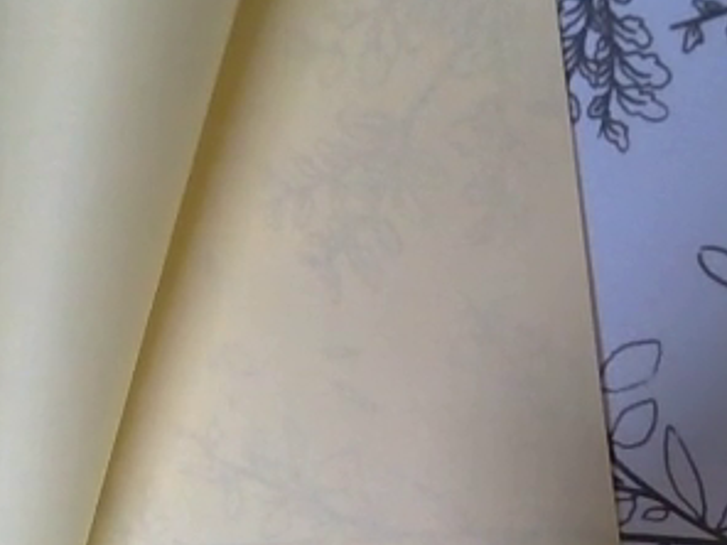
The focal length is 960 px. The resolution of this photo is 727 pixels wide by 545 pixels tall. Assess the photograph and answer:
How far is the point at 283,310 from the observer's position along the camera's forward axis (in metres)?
0.093

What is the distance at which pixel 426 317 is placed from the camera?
8.4cm

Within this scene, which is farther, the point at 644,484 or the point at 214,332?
the point at 214,332

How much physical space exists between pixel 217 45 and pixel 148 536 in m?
0.059

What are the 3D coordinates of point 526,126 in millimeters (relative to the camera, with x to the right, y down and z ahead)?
(13, -11, 74)

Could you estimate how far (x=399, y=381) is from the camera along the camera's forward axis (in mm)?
87

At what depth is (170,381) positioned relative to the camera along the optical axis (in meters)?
0.105

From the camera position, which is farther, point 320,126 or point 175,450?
point 175,450

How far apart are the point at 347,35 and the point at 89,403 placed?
45 millimetres

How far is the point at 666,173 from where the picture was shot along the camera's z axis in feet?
0.224

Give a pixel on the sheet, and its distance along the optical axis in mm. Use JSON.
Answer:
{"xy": [374, 416], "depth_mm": 90}

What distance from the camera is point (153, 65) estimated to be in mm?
81

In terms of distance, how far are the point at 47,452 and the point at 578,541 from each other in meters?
0.055

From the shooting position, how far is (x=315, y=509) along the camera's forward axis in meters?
0.098

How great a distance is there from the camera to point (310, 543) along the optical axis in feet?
0.325

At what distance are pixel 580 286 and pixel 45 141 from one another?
45 mm

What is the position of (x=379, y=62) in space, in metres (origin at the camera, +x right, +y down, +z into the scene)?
(0.002, -0.017, 0.081)
